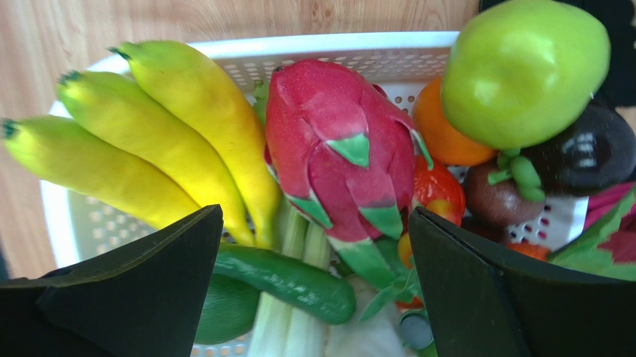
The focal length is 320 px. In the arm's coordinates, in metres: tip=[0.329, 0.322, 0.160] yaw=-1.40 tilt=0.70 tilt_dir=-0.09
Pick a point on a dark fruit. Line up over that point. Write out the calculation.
Dark fruit: pixel (590, 152)
Where the gripper would land: (299, 193)
Error right in the image ≈ 0.162 m
Error up in the image ≈ 0.022 m
Image right, in the arm's axes = (cos(yaw), sin(yaw)) = (cos(-1.40), sin(-1.40)) = (0.170, -0.985)
Image up, in the arm's axes = (-sin(yaw), cos(yaw)) = (0.985, 0.170)
Move = error right × image right + error up × image up = 0.162 × (0.170, -0.985) + 0.022 × (0.985, 0.170) = (0.049, -0.156) m
Target = tip + move = (0.329, 0.322) + (0.049, -0.156) = (0.378, 0.166) m
Length of the move = √(0.049² + (-0.156)²) = 0.164 m
Lined up already (within 0.02 m)? 0.164 ≥ 0.02, so no
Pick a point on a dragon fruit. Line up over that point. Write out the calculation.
Dragon fruit: pixel (340, 148)
Where the gripper would land: (299, 193)
Error right in the image ≈ 0.019 m
Error up in the image ≈ 0.027 m
Image right, in the arm's axes = (cos(yaw), sin(yaw)) = (cos(-1.40), sin(-1.40)) = (0.170, -0.985)
Image up, in the arm's axes = (-sin(yaw), cos(yaw)) = (0.985, 0.170)
Move = error right × image right + error up × image up = 0.019 × (0.170, -0.985) + 0.027 × (0.985, 0.170) = (0.030, -0.014) m
Target = tip + move = (0.329, 0.322) + (0.030, -0.014) = (0.359, 0.308) m
Length of the move = √(0.030² + (-0.014)²) = 0.033 m
Lined up already (within 0.02 m)? 0.033 ≥ 0.02, so no
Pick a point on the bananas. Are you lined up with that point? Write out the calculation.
Bananas: pixel (149, 142)
Where the gripper would land: (299, 193)
Error right in the image ≈ -0.079 m
Error up in the image ≈ 0.032 m
Image right, in the arm's axes = (cos(yaw), sin(yaw)) = (cos(-1.40), sin(-1.40)) = (0.170, -0.985)
Image up, in the arm's axes = (-sin(yaw), cos(yaw)) = (0.985, 0.170)
Move = error right × image right + error up × image up = -0.079 × (0.170, -0.985) + 0.032 × (0.985, 0.170) = (0.018, 0.083) m
Target = tip + move = (0.329, 0.322) + (0.018, 0.083) = (0.347, 0.405) m
Length of the move = √(0.018² + 0.083²) = 0.085 m
Lined up (within 0.02 m)? 0.085 ≥ 0.02, so no
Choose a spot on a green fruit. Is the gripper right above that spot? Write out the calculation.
Green fruit: pixel (522, 70)
Where the gripper would land: (299, 193)
Error right in the image ≈ 0.096 m
Error up in the image ≈ 0.065 m
Image right, in the arm's axes = (cos(yaw), sin(yaw)) = (cos(-1.40), sin(-1.40)) = (0.170, -0.985)
Image up, in the arm's axes = (-sin(yaw), cos(yaw)) = (0.985, 0.170)
Move = error right × image right + error up × image up = 0.096 × (0.170, -0.985) + 0.065 × (0.985, 0.170) = (0.080, -0.084) m
Target = tip + move = (0.329, 0.322) + (0.080, -0.084) = (0.409, 0.238) m
Length of the move = √(0.080² + (-0.084)²) = 0.116 m
Lined up (within 0.02 m)? 0.116 ≥ 0.02, so no
